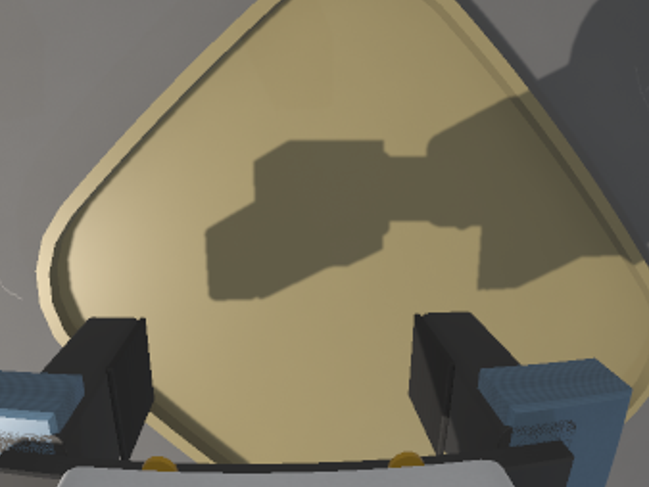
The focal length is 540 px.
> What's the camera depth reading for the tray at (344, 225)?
162 mm
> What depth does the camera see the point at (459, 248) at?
168 mm
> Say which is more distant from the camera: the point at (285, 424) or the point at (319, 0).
the point at (285, 424)
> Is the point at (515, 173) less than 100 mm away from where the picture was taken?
no
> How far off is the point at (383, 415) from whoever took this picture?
180 mm
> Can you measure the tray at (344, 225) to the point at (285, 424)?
71 mm
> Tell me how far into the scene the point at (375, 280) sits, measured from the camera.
168 mm
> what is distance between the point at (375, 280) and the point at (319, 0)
86 mm
